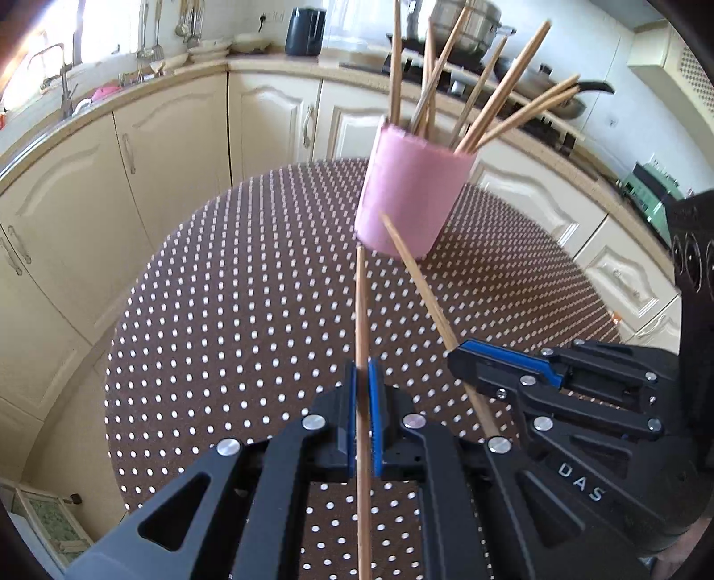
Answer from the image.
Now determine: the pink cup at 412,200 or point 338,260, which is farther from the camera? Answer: point 338,260
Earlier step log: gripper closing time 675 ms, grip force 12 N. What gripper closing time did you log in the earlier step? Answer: The logged gripper closing time was 675 ms.
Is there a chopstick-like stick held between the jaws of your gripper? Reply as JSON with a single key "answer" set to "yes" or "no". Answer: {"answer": "yes"}
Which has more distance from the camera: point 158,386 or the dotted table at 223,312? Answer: dotted table at 223,312
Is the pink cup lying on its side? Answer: No, it's upright.
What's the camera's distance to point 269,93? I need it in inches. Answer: 26.4
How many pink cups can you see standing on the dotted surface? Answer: One pink cup.
